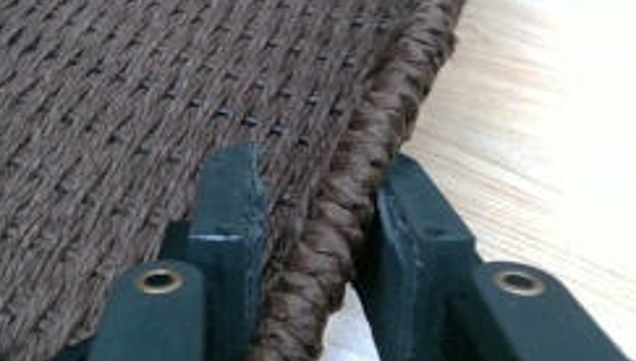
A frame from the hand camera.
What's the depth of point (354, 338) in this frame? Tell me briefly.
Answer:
Approximately 0.193 meters.
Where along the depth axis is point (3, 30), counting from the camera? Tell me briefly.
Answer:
Depth: 0.218 meters.
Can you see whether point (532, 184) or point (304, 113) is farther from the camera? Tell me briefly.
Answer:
Point (532, 184), by depth.
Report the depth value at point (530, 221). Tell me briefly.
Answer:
That's 0.220 meters.
